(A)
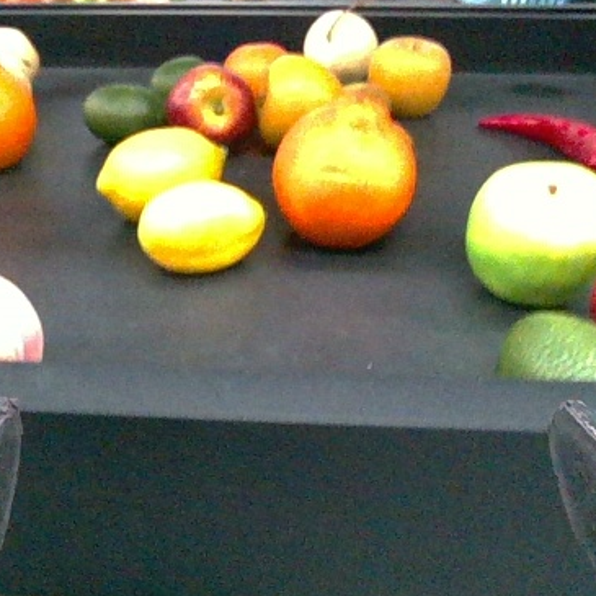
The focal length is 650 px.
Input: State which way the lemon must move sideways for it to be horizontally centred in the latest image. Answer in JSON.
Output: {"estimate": "right"}
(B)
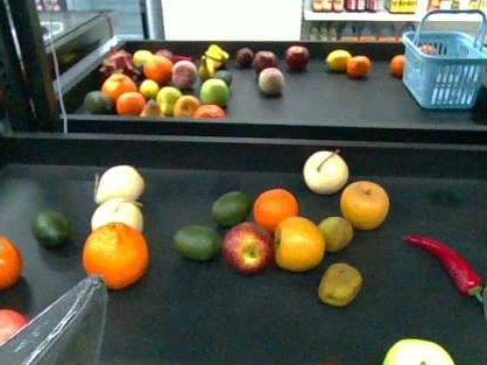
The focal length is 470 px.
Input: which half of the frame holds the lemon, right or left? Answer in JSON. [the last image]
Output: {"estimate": "right"}
